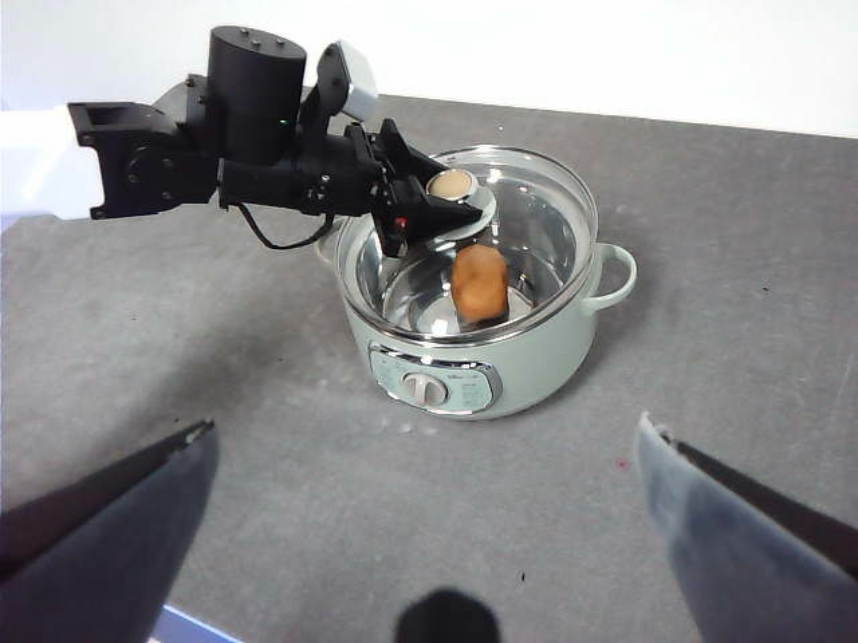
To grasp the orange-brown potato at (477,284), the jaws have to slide right.
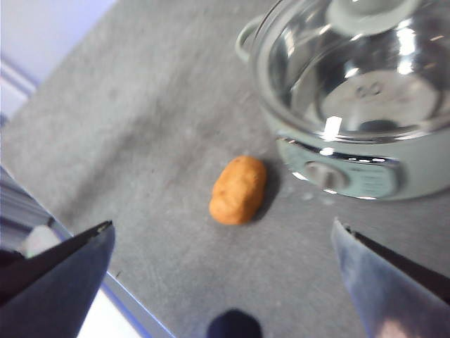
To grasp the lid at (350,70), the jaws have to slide right.
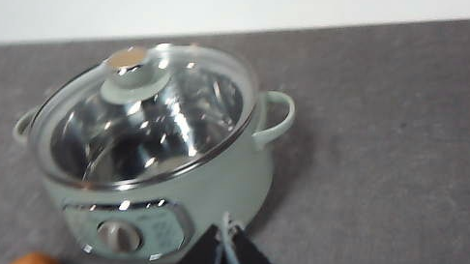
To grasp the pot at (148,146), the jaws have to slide left.
